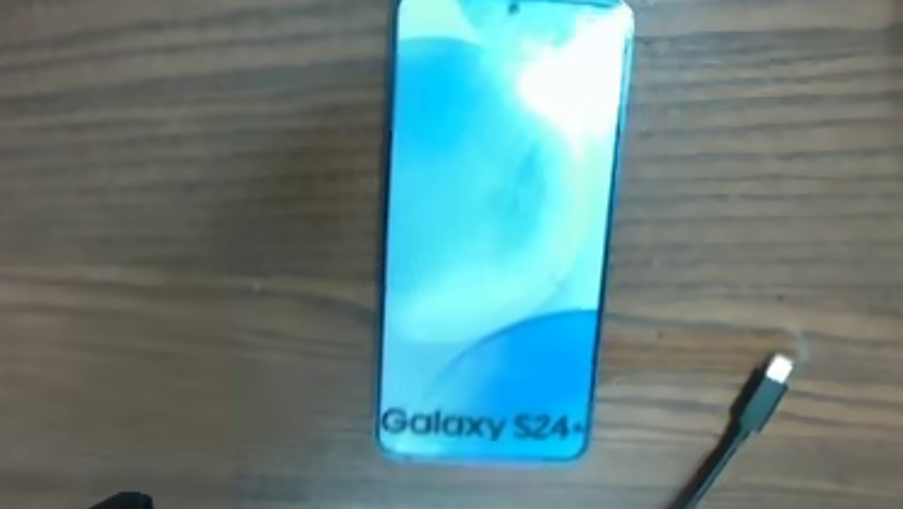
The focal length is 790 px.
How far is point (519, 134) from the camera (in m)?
0.254
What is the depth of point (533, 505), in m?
0.292
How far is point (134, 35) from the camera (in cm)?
24.4
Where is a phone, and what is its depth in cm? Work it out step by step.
Location: (512, 54)
Endpoints: (384, 218), (609, 231)
Size in the image = sqrt((609 - 384)^2 + (231 - 218)^2) = 225 px
True size: about 7.4 cm
Distance from the camera = focal length * true size / size in the image = 790 * 7.4 / 225 = 26.0 cm
